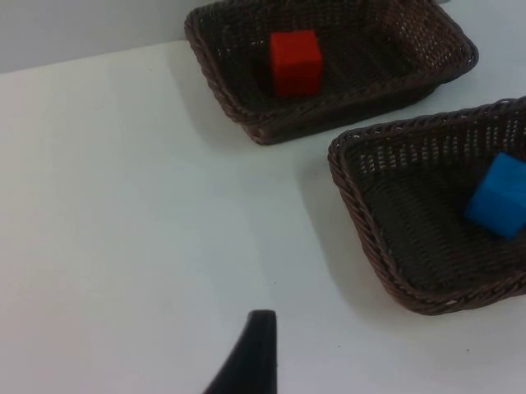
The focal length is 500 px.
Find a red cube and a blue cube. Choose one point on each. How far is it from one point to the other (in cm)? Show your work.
Red cube: pixel (295, 61), depth ≈ 53.1 cm
Blue cube: pixel (499, 196), depth ≈ 45.4 cm
Offset in the image plane ≈ 22.8 cm
Depth offset = 53.1 - 45.4 = 7.7 cm
Total distance = √(offset in the image plane² + depth offset²) = √(22.8² + 7.7²) = 24.1 cm
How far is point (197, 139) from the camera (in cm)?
55.8
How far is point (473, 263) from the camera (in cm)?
46.8
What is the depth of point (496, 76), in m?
0.636
